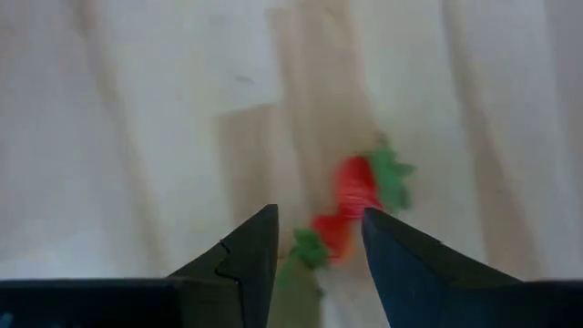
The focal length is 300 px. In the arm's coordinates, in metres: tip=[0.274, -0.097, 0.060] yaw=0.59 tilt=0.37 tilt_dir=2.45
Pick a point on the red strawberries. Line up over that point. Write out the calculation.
Red strawberries: at (351, 197)
Going straight down, the gripper lands at: (323, 202)
Gap right in the image ~ 0.014 m
Gap up in the image ~ 0.004 m
Image right, in the arm's axes = (cos(yaw), sin(yaw)) = (cos(0.59), sin(0.59)) = (0.831, 0.556)
Image up, in the arm's axes = (-sin(yaw), cos(yaw)) = (-0.556, 0.831)
Move = gap right * image right + gap up * image up = 0.014 * (0.831, 0.556) + 0.004 * (-0.556, 0.831) = (0.009, 0.011) m
Goal = tip + move = (0.274, -0.097) + (0.009, 0.011) = (0.283, -0.086) m
Distance to move = sqrt(0.009**2 + 0.011**2) = 0.014 m
Lined up already (within 0.02 m)? 0.014 < 0.02, so yes
